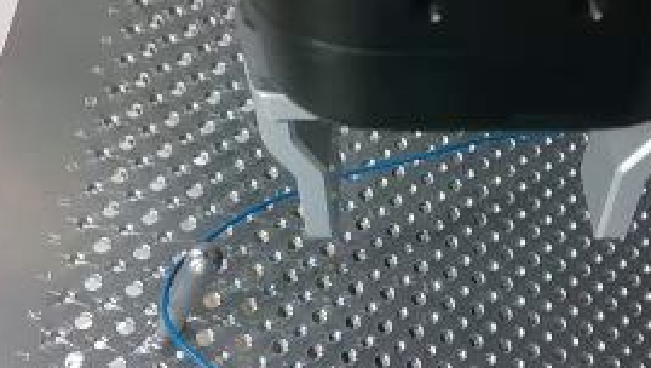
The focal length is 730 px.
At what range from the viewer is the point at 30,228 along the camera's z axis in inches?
15.55

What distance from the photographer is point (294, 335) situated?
0.413 m

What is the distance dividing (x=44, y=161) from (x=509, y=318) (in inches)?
11.19

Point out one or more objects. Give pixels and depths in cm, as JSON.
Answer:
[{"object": "desk", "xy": [492, 354], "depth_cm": 44.3}, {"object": "post", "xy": [199, 267], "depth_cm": 25.6}]

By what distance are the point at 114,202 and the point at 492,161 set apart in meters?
0.240

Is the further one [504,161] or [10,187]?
[504,161]

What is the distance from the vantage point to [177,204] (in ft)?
1.383

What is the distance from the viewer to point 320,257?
432mm

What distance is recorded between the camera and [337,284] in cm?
43.0

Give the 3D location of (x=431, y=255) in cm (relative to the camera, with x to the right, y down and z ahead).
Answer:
(6.7, 4.5, 45.7)

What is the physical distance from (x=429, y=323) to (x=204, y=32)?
0.731 feet

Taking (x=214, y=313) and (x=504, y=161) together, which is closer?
(x=214, y=313)

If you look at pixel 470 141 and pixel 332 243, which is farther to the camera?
pixel 470 141

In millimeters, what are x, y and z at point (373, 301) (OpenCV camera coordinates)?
(28, 69, 432)

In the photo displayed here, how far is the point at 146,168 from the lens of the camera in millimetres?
422

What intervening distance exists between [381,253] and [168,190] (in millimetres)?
128

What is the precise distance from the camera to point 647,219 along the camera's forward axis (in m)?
0.510

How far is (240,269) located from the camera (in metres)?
0.417
